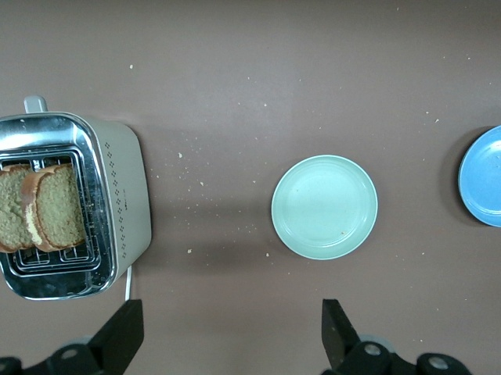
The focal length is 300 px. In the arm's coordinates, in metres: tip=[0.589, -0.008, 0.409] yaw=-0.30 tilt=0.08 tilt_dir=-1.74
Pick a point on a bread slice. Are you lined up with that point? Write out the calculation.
Bread slice: at (51, 202)
Going straight down, the gripper lands at: (245, 187)
Error right in the picture ≈ -0.229 m
Error up in the picture ≈ 0.019 m (measured in the arm's xy plane; from this camera angle, the point appears below the landing spot)
Picture right, in the arm's axes = (cos(yaw), sin(yaw)) = (cos(-0.30), sin(-0.30)) = (0.955, -0.296)
Picture up, in the arm's axes = (-sin(yaw), cos(yaw)) = (0.296, 0.955)
Move = error right × picture right + error up × picture up = -0.229 × (0.955, -0.296) + 0.019 × (0.296, 0.955) = (-0.213, 0.086) m
New position = tip + move = (0.589, -0.008) + (-0.213, 0.086) = (0.376, 0.078) m
Distance to move = √((-0.213)² + 0.086²) = 0.230 m
Lined up (within 0.02 m)? 0.230 ≥ 0.02, so no
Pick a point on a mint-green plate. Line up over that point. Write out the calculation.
Mint-green plate: at (324, 203)
Going straight down, the gripper lands at: (245, 187)
Error right in the picture ≈ 0.150 m
Error up in the picture ≈ -0.034 m
Picture right, in the arm's axes = (cos(yaw), sin(yaw)) = (cos(-0.30), sin(-0.30)) = (0.955, -0.296)
Picture up, in the arm's axes = (-sin(yaw), cos(yaw)) = (0.296, 0.955)
Move = error right × picture right + error up × picture up = 0.150 × (0.955, -0.296) + (-0.034) × (0.296, 0.955) = (0.133, -0.077) m
New position = tip + move = (0.589, -0.008) + (0.133, -0.077) = (0.722, -0.085) m
Distance to move = √(0.133² + (-0.077)²) = 0.154 m
Already lined up (within 0.02 m)? 0.154 ≥ 0.02, so no
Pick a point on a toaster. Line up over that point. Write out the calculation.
Toaster: at (42, 138)
Going straight down, the gripper lands at: (245, 187)
Error right in the picture ≈ -0.245 m
Error up in the picture ≈ 0.096 m
Picture right, in the arm's axes = (cos(yaw), sin(yaw)) = (cos(-0.30), sin(-0.30)) = (0.955, -0.296)
Picture up, in the arm's axes = (-sin(yaw), cos(yaw)) = (0.296, 0.955)
Move = error right × picture right + error up × picture up = -0.245 × (0.955, -0.296) + 0.096 × (0.296, 0.955) = (-0.206, 0.164) m
New position = tip + move = (0.589, -0.008) + (-0.206, 0.164) = (0.383, 0.156) m
Distance to move = √((-0.206)² + 0.164²) = 0.263 m
Already lined up (within 0.02 m)? 0.263 ≥ 0.02, so no
